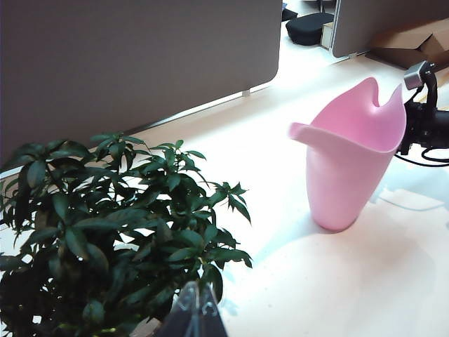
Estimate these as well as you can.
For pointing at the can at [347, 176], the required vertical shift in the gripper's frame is down.
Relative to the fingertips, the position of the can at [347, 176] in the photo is higher.
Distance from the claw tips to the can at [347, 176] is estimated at 0.379 meters.
